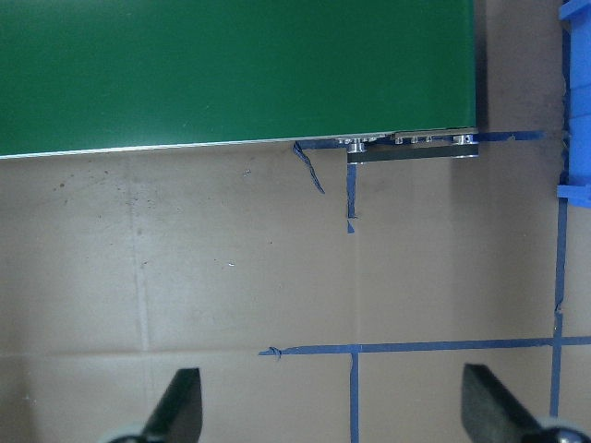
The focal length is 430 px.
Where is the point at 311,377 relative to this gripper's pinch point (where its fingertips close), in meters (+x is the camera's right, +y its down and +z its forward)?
(0.005, 0.128, 0.352)

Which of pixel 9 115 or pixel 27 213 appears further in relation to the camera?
pixel 27 213

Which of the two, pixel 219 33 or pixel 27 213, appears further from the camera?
pixel 27 213

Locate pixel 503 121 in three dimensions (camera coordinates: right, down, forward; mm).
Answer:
(228, -111, 474)

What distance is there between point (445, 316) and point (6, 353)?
525 mm

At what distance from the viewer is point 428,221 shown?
19.23 inches

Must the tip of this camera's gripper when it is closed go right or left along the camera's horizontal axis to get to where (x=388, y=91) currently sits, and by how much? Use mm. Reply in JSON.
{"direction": "right", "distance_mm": 74}

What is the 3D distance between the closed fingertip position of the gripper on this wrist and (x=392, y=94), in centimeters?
31.1

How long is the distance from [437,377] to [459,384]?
0.092ft

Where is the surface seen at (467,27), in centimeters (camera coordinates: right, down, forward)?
(15.8, -18.0, 39.7)

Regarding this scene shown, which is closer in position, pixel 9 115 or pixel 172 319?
pixel 9 115

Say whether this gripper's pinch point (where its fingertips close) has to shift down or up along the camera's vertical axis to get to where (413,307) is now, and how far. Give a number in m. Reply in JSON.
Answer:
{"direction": "down", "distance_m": 0.043}

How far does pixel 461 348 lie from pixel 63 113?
0.496 meters

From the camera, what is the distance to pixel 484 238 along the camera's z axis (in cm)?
49.0

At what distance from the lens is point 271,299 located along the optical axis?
0.502 meters

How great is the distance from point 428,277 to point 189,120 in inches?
12.33

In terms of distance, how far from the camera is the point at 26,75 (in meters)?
0.405

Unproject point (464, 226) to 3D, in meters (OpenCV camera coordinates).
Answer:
(0.190, 0.006, 0.489)

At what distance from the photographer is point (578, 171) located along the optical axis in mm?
456

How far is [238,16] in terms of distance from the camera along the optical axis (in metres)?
0.399

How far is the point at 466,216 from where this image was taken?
487mm

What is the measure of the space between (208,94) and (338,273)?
0.241 meters

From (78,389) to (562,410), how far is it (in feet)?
1.920

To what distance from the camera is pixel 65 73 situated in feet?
1.329

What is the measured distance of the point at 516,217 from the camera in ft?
1.597

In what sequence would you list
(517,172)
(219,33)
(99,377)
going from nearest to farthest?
(219,33) < (517,172) < (99,377)

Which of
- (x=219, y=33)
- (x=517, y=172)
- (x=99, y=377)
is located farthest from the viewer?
(x=99, y=377)
